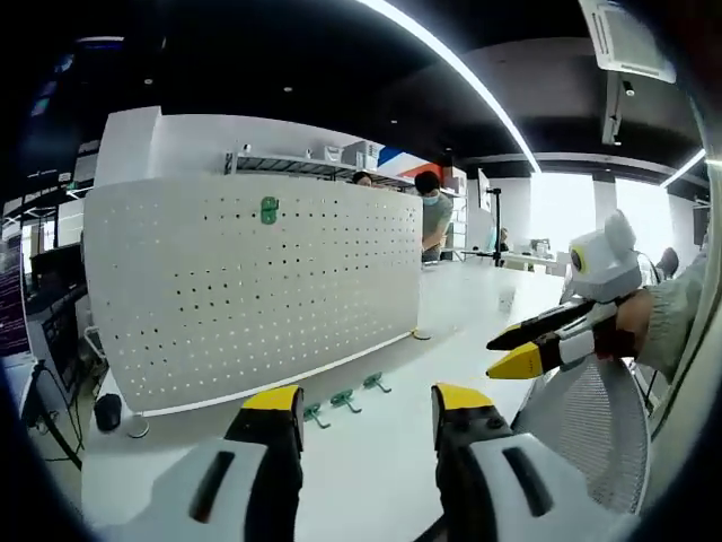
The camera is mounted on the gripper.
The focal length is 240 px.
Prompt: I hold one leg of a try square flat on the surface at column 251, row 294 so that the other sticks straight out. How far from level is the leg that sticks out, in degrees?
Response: 0 deg

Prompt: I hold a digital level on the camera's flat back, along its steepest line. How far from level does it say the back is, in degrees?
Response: 80 deg

